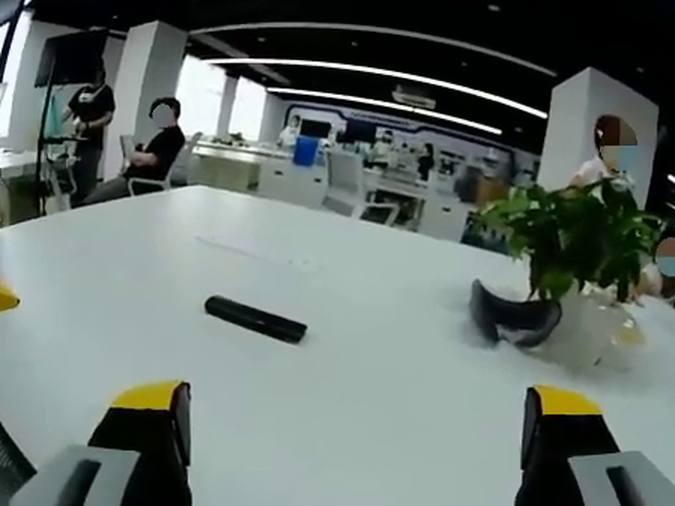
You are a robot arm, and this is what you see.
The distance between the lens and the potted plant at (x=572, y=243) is 41.0 cm.
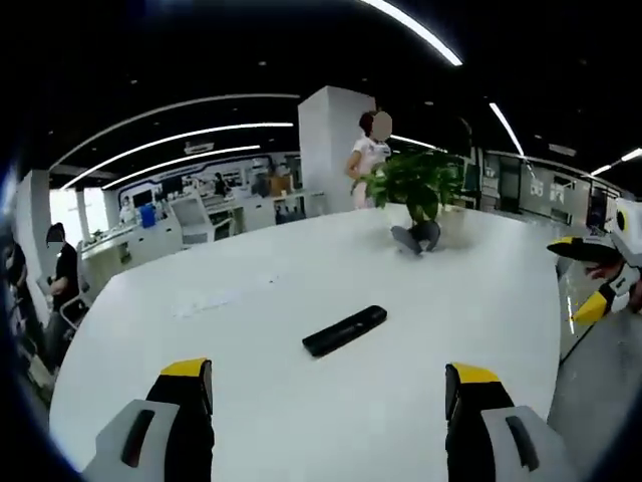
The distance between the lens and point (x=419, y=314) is 35.0 cm.
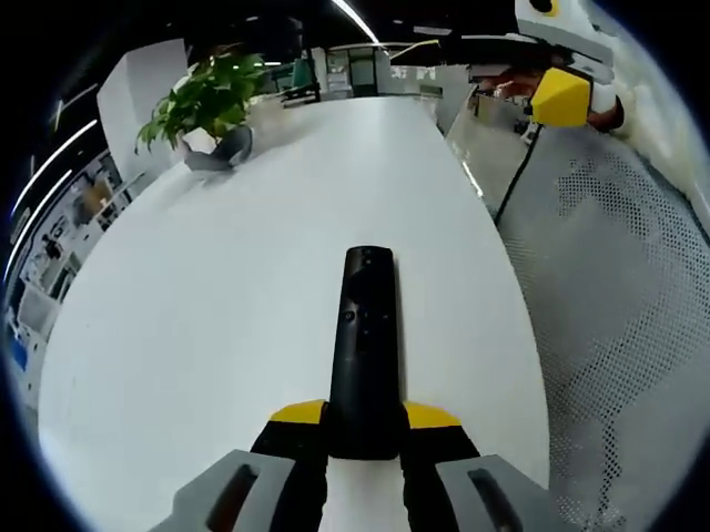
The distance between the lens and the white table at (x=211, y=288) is 19.2 cm.
